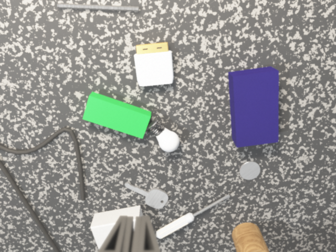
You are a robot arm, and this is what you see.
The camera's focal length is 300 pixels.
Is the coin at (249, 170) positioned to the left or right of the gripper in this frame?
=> Right, judging by the image.
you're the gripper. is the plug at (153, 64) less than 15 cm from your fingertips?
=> No.
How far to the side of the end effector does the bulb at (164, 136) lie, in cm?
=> 1.3 cm right, roughly.
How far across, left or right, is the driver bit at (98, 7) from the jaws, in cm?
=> Just about 5.2 cm left.
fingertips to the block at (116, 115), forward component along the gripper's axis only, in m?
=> That'd be 0.211 m.
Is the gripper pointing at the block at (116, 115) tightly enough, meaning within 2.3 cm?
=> No.
